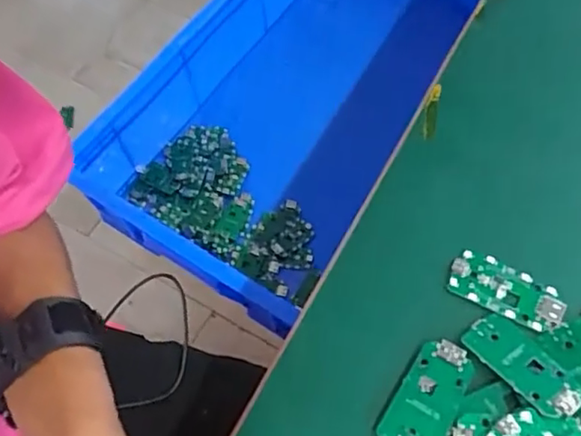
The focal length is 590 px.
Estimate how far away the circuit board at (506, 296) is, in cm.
34.9
